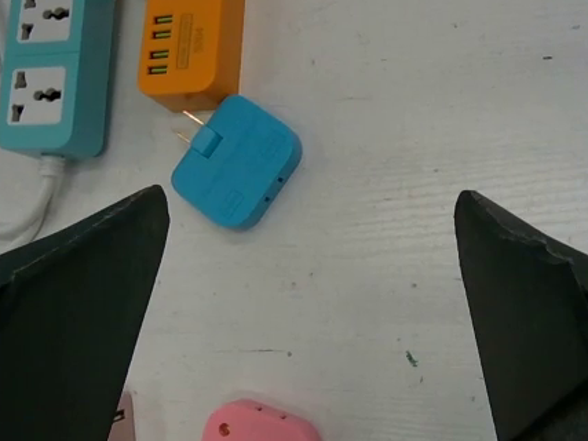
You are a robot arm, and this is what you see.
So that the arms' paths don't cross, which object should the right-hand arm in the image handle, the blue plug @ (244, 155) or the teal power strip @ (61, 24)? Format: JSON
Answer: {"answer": "the blue plug"}
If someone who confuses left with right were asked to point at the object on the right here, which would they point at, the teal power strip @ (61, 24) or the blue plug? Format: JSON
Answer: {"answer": "the teal power strip"}
